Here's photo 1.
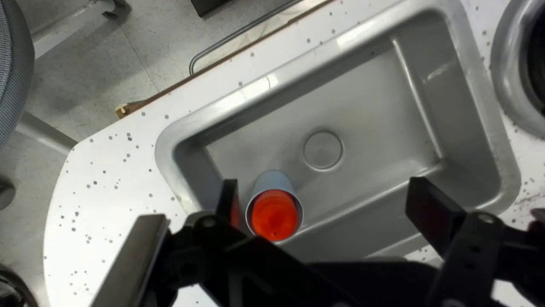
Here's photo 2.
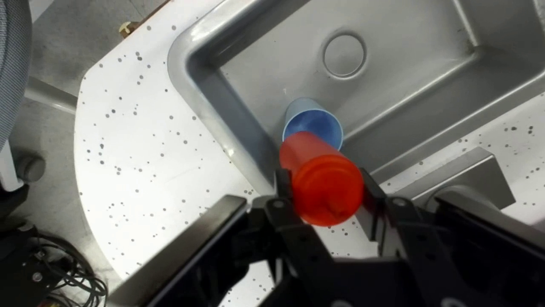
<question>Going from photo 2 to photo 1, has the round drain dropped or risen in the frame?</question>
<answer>dropped</answer>
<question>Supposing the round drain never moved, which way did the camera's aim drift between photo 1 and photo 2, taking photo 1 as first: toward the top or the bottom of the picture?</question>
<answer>the bottom</answer>
